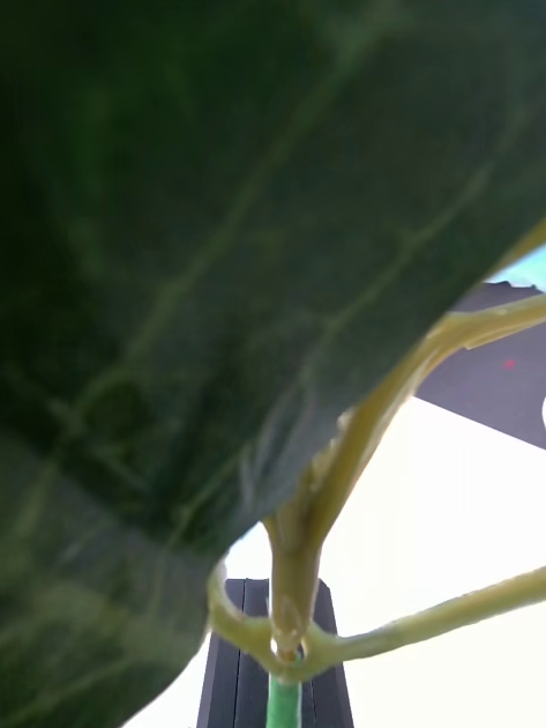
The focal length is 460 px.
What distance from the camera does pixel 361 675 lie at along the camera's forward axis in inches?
17.03

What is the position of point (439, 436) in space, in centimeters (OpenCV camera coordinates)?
(23.9, 10.4, 65.6)

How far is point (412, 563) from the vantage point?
508mm

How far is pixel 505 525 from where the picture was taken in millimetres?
496

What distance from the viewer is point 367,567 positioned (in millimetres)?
530

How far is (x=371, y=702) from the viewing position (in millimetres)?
409

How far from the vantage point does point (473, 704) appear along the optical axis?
375mm

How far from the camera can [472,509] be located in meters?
0.53

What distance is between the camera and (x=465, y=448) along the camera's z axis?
614 mm

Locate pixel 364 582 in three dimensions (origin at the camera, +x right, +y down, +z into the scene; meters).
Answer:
(0.104, 0.249, 0.514)

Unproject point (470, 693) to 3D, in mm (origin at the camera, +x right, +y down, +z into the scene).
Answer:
(167, 280, 382)

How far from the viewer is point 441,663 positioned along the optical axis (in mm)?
410
